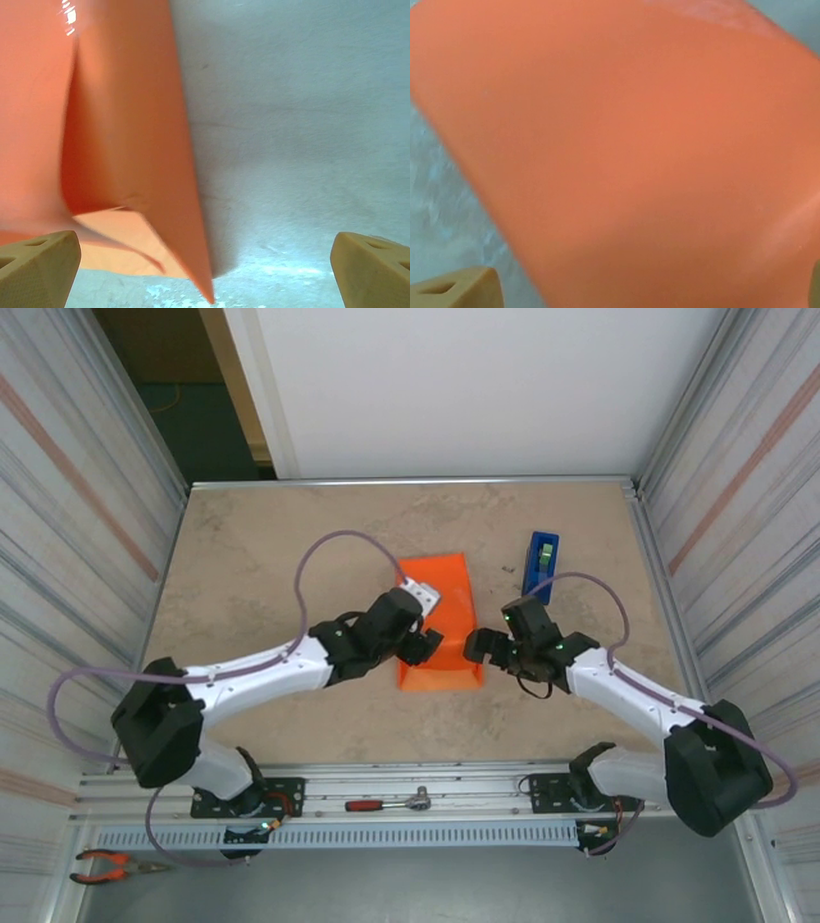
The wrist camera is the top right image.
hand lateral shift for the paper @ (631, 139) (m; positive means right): -0.008
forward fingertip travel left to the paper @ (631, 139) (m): 0.084
